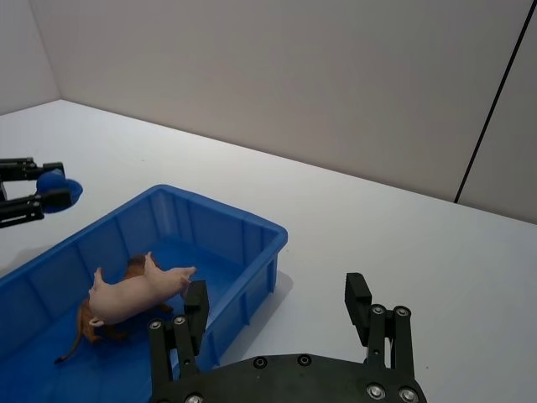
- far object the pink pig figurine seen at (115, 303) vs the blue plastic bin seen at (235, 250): the blue plastic bin
